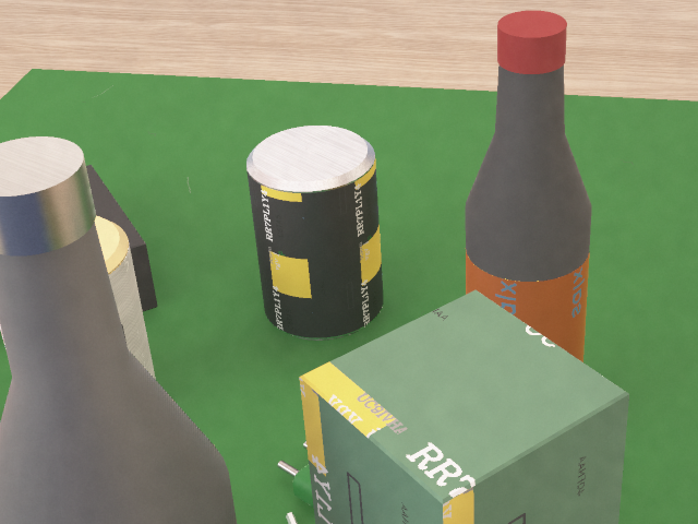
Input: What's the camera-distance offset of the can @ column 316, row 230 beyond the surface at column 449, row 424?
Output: 34.2 centimeters.
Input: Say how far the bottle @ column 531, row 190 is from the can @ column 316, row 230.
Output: 16.7 centimeters.
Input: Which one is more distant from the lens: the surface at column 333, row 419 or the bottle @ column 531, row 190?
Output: The bottle @ column 531, row 190.
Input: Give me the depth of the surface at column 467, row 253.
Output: 59.1 centimeters.
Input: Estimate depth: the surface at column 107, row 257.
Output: 61.9 centimeters.
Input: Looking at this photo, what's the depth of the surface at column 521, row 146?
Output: 54.6 centimeters.
